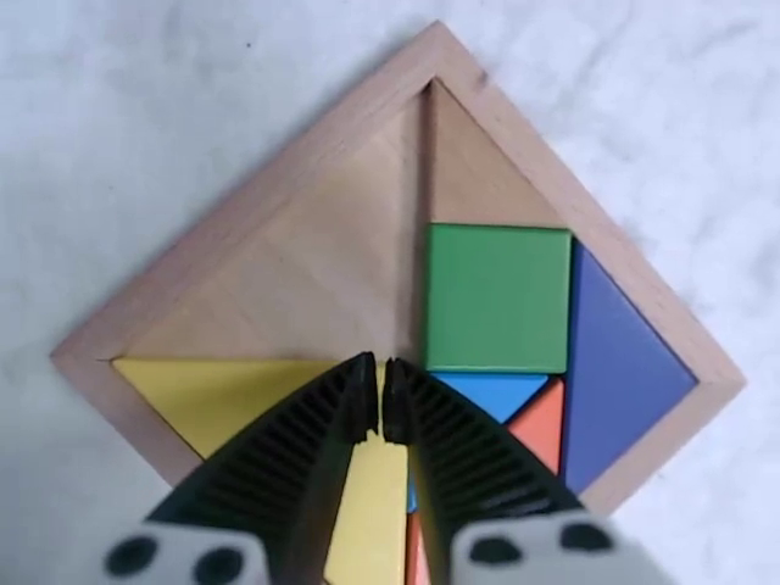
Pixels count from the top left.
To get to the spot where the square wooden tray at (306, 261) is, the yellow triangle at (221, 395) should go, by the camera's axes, 0.02 m to the right, 0.03 m up and 0.00 m forward.
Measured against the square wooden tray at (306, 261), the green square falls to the right in the image.
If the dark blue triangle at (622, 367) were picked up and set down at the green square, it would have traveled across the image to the left.
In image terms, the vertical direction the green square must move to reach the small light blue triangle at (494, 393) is down.
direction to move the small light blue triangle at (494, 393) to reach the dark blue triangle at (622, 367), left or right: right
